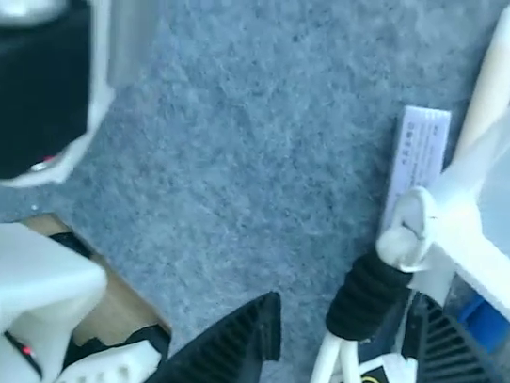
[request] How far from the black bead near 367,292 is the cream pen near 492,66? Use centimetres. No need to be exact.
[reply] 9 centimetres.
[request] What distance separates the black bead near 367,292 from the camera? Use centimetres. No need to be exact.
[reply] 13 centimetres.
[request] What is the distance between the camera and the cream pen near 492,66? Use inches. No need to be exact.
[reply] 6 inches.
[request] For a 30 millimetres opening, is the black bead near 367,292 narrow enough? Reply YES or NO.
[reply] YES.
